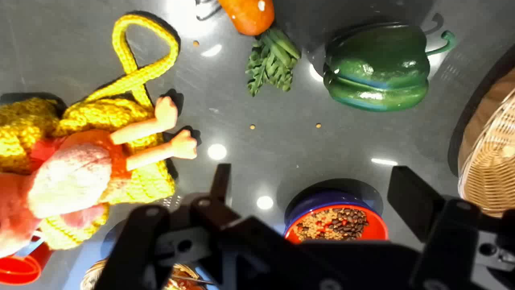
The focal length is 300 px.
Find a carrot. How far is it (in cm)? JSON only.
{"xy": [251, 14], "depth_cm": 24.2}
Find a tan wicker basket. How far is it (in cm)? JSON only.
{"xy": [491, 186], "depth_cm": 39.0}
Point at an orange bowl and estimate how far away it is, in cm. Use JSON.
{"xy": [376, 230], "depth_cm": 40.1}
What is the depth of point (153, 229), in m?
0.097
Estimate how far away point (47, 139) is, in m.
0.290
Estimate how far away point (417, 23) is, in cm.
29.4
